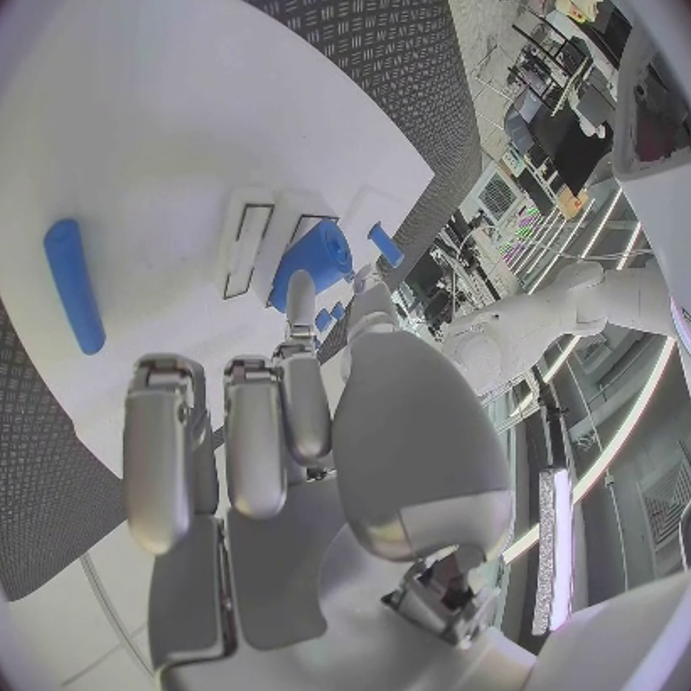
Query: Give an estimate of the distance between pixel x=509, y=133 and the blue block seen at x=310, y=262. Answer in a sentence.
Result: I get 2.166m.
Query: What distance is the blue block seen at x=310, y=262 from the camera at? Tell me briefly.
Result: Maybe 0.134m.
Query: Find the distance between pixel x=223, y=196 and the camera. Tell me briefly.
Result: Depth: 0.095m.
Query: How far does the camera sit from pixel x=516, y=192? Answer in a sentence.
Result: It's about 1.918m away.
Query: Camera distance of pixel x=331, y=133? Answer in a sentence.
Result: Pixel x=331, y=133 sits about 0.116m away.
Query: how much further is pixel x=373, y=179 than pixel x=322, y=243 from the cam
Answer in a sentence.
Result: Depth difference is 0.055m.
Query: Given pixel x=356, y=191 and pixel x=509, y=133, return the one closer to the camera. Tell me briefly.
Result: Pixel x=356, y=191, by the look of it.
